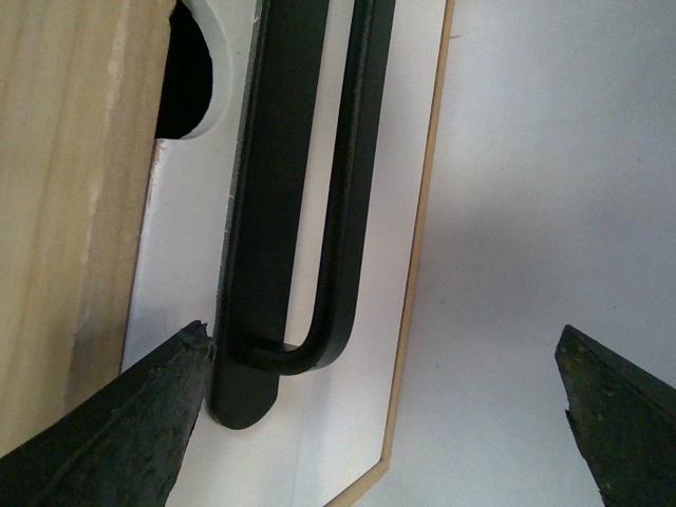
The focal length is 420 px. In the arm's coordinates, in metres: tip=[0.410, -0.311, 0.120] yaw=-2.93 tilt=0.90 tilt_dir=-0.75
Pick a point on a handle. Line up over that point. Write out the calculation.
Handle: pixel (343, 190)
Spot straight below the gripper: (523, 337)
Gap right in the image ≈ -0.010 m
Gap up in the image ≈ 0.039 m
Image right, in the arm's axes = (cos(yaw), sin(yaw)) = (cos(-2.93), sin(-2.93)) = (-0.978, -0.210)
Image up, in the arm's axes = (-sin(yaw), cos(yaw)) = (0.210, -0.978)
Move = gap right × image right + gap up × image up = -0.010 × (-0.978, -0.210) + 0.039 × (0.210, -0.978) = (0.018, -0.036) m
New position = tip + move = (0.410, -0.311) + (0.018, -0.036) = (0.428, -0.347) m
Distance to move = √(0.018² + (-0.036)²) = 0.040 m
Lined up to begin with (within 0.02 m)? 0.040 ≥ 0.02, so no
